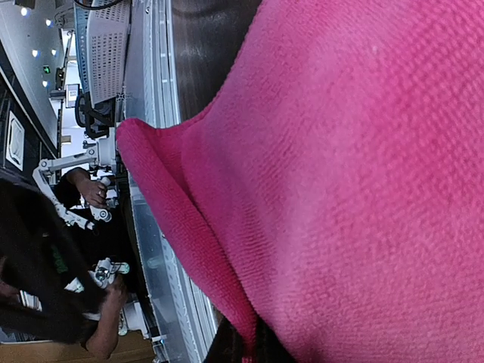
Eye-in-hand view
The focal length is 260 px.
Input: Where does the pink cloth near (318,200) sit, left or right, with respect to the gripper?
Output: That's right.
